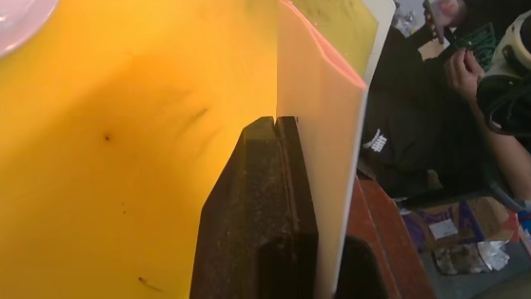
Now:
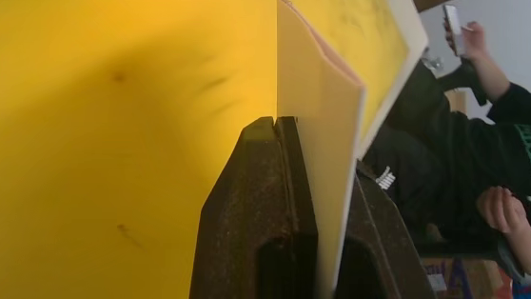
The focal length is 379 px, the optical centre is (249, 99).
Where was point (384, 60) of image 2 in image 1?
[356, 41]
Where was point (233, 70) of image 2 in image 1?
[213, 98]
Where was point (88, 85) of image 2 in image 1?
[81, 155]
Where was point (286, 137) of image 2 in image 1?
on the gripper
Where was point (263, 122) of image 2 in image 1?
on the gripper
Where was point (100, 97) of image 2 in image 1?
[94, 164]
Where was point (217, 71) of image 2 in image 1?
[198, 104]
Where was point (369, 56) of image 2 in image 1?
[340, 42]
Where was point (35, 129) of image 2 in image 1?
[42, 212]
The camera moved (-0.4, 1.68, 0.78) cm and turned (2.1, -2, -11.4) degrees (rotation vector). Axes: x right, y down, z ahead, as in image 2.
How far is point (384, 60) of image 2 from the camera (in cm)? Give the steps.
In image 1: (356, 41)
Lens distortion: small
With the camera's turn undone = (356, 41) rotated by (-2.1, 2, 11.4) degrees = (378, 78)
Parallax in y = 78 − 60 = 18 px
Pixels from centre = 78 − 99 = -21 px
Depth = (focal length × move down − pixels from centre × move ahead) / parallax = (379 × 1.68 − (-21) × 0.78) / 18 = (636.72 − (-16.38)) / 18 = 653.1 / 18 = 36.3 cm
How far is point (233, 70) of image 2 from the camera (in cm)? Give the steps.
In image 1: (213, 98)
Lens distortion: small
With the camera's turn undone = (213, 98) rotated by (-2.1, 2, 11.4) degrees = (226, 106)
Parallax in y = 106 − 70 = 36 px
Pixels from centre = 106 − 99 = 7 px
Depth = (focal length × move down − pixels from centre × move ahead) / parallax = (379 × 1.68 − 7 × 0.78) / 36 = (636.72 − 5.46) / 36 = 631.26 / 36 = 17.5 cm
